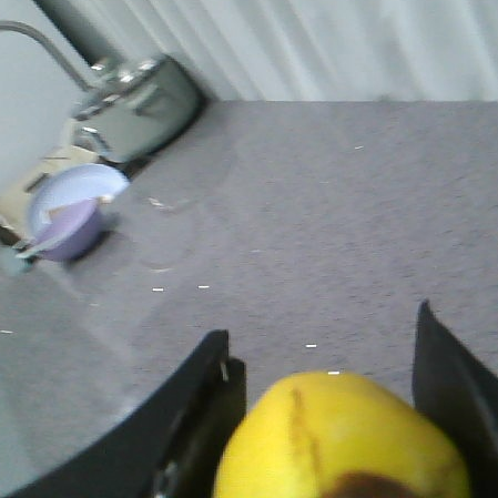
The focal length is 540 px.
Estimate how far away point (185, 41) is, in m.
1.110
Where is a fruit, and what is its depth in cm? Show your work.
Pixel: (325, 436)
Edges: (233, 434), (444, 434)
Span in pixels = 444 − 233 = 211 px
Real span ≈ 3.3 cm
Distance = focal length × real span ÷ span in pixels = 540 × 3.3 ÷ 211 = 8.4 cm
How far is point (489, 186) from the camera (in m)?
0.572
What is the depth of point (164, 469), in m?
0.068
